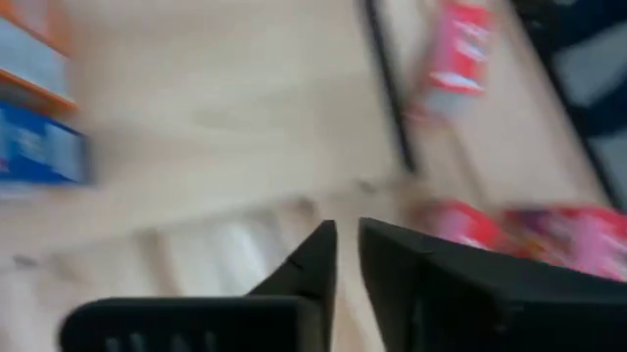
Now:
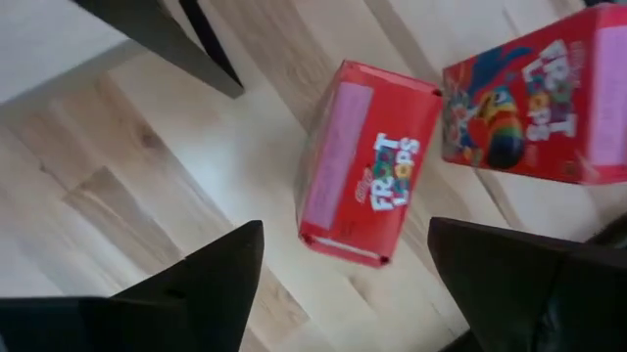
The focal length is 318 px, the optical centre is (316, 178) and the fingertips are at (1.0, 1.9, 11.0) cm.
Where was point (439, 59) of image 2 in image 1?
[499, 198]
